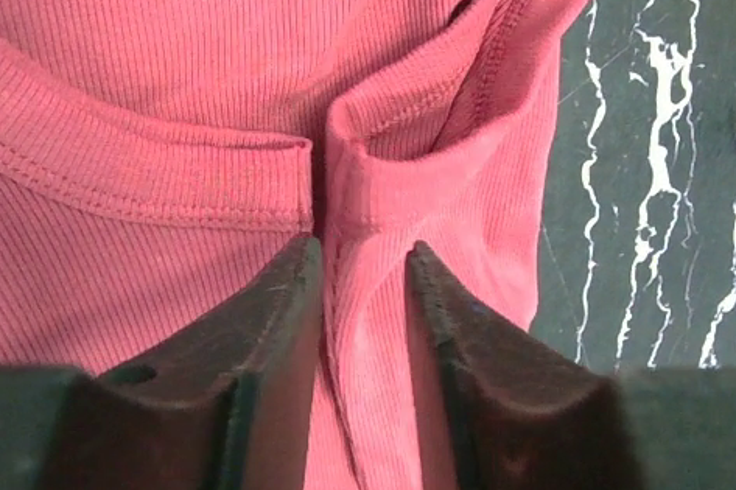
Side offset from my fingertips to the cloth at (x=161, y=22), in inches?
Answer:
Left 1.7 in
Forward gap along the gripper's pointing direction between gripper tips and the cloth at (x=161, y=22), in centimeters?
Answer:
About 3.5 cm
